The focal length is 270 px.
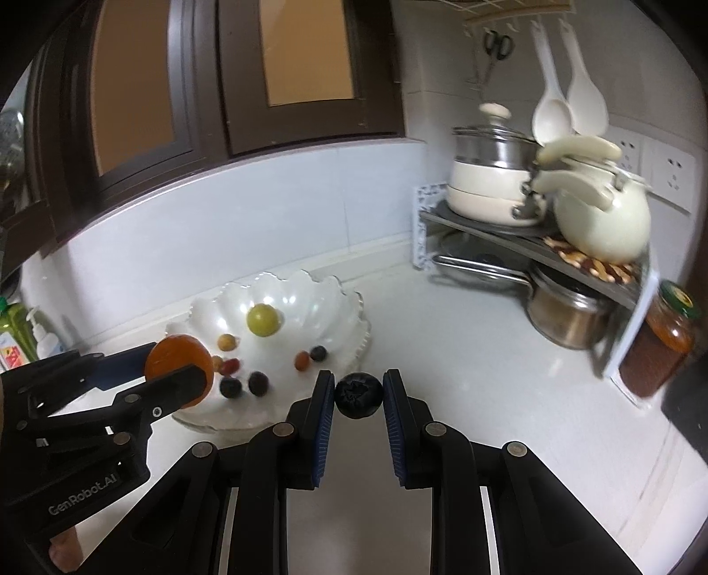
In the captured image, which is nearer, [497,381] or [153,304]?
[497,381]

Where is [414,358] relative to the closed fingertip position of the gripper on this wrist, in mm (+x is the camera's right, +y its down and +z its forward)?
(71, 33, 208)

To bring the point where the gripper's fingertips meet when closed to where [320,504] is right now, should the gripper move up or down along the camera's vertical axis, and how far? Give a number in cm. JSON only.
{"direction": "down", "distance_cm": 14.3}

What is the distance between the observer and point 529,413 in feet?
0.796

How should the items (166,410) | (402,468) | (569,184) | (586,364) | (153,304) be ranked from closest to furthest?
(402,468)
(166,410)
(569,184)
(586,364)
(153,304)

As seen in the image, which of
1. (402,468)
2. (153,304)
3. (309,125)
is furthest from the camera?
(309,125)

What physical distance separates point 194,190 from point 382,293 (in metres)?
0.355

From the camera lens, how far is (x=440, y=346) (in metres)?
0.350

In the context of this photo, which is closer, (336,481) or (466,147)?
(336,481)

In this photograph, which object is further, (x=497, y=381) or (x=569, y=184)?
(x=497, y=381)

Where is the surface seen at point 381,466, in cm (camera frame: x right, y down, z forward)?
(2.2, 15.3, 22.4)

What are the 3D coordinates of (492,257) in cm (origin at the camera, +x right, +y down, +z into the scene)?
(25.8, -9.0, 47.5)

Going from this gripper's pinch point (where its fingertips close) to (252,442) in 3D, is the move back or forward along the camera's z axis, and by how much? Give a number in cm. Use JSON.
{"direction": "back", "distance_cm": 5.8}

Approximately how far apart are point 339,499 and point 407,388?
148 millimetres

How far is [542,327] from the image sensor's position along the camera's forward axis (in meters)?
0.332

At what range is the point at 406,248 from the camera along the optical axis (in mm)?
540

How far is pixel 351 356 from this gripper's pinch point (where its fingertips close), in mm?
154

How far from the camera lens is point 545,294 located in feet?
1.024

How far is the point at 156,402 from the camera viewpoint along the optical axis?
0.298 ft

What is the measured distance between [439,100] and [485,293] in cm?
38.7

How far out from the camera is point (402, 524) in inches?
6.79

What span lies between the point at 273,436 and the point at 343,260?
437mm

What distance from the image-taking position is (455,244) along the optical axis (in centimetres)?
52.0

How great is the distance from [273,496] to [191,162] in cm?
56.0

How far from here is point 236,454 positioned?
7.0 centimetres

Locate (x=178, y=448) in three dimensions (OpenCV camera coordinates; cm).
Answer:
(-21.1, 17.0, 23.6)

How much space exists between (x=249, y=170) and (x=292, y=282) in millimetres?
190
